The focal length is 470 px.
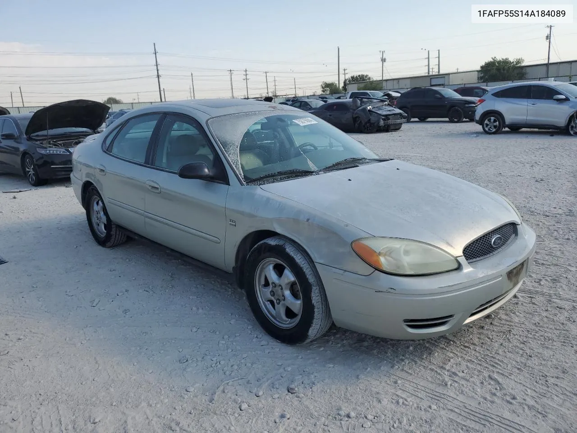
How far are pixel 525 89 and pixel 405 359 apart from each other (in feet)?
44.0

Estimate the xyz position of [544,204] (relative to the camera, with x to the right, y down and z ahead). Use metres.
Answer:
(3.37, -0.16, 6.26)

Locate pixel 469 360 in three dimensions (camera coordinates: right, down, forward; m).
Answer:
(1.12, 0.89, 2.94)

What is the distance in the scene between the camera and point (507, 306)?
11.8ft

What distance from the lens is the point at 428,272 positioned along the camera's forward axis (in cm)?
272

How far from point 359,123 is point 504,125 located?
5.26 metres

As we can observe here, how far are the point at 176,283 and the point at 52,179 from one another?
6615mm

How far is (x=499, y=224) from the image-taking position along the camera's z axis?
10.3ft

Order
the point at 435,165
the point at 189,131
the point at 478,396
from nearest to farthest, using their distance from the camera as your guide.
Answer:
the point at 478,396, the point at 189,131, the point at 435,165

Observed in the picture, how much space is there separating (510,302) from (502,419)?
4.71ft

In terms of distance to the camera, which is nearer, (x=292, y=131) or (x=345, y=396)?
(x=345, y=396)

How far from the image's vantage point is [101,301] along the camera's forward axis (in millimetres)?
4047

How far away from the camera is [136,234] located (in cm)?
471

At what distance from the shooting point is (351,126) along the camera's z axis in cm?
1855

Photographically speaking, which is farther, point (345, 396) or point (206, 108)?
point (206, 108)

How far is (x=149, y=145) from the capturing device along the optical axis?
4426 mm

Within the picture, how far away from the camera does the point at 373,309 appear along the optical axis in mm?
2746

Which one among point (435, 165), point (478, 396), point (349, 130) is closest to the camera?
point (478, 396)

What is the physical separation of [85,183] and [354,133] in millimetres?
14310

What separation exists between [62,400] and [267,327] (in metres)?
1.33

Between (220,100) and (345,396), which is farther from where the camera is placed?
(220,100)

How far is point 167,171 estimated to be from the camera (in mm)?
4133

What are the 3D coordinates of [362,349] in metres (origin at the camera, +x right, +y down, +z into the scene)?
(0.49, 0.89, 3.17)
